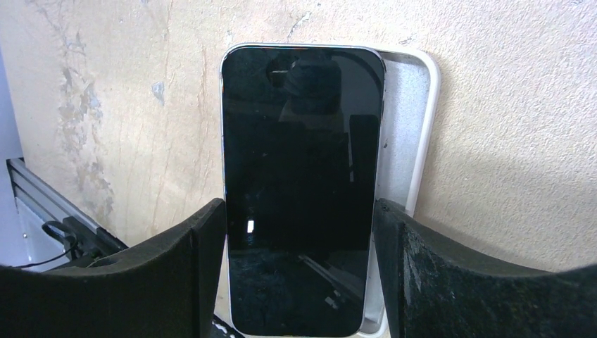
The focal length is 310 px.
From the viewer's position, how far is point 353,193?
0.463 ft

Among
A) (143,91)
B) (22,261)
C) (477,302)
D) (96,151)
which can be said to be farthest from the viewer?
(22,261)

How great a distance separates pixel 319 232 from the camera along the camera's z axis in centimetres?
14.6

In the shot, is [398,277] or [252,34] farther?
[252,34]

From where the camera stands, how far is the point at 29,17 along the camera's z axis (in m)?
0.323

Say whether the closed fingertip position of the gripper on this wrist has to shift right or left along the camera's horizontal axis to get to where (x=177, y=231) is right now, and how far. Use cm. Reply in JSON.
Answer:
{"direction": "left", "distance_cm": 4.0}

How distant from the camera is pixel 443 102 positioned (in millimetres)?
129

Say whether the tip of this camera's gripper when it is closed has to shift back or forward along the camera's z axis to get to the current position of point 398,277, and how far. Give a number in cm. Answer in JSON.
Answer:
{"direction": "back", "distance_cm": 4.0}

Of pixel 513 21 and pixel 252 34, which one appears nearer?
pixel 513 21

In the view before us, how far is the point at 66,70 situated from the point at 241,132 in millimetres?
288

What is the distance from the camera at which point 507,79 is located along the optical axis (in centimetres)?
11.5

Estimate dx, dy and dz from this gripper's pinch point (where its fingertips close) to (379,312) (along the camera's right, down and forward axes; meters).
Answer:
(0.044, 0.063, 0.022)

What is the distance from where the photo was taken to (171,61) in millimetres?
216

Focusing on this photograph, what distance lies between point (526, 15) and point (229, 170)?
0.130 meters

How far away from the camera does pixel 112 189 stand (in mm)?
316

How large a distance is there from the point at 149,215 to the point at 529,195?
291 mm

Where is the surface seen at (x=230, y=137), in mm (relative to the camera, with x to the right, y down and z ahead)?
(-33, -16, 136)

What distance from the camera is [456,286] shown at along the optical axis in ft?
0.226

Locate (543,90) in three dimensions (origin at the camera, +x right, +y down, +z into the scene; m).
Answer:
(0.087, -0.031, 0.110)

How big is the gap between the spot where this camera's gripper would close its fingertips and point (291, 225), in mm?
11

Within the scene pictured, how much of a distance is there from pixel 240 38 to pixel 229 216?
0.105 m

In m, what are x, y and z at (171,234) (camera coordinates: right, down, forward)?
(-0.043, 0.020, 0.099)

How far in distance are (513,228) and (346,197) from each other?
0.071 m

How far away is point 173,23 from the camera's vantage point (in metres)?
0.206

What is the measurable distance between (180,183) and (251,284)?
0.129 metres

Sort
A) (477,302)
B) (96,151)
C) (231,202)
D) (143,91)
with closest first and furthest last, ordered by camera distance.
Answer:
(477,302) < (231,202) < (143,91) < (96,151)

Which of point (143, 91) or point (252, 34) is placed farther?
point (143, 91)
